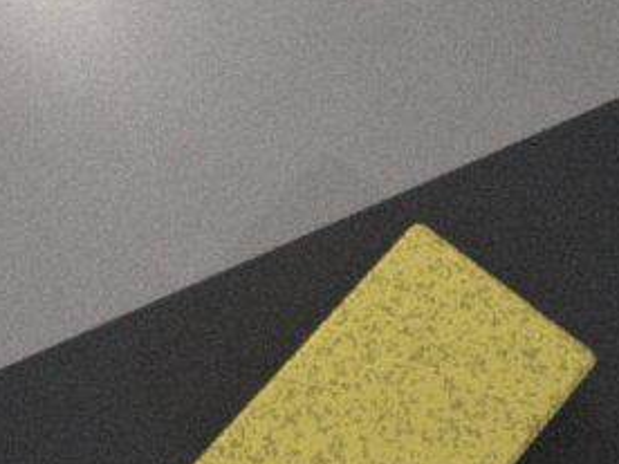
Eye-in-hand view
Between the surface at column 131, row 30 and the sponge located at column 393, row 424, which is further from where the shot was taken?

That would be the surface at column 131, row 30.

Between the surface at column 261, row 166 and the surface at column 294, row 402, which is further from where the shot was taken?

That would be the surface at column 261, row 166.

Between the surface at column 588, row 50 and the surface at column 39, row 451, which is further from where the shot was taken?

That would be the surface at column 588, row 50.

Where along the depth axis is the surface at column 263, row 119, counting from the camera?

About 0.298 metres from the camera.

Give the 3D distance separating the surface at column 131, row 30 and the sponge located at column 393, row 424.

0.189 metres or so.

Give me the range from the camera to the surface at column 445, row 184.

That's 0.285 metres.

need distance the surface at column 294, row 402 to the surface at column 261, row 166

0.100 metres or so.

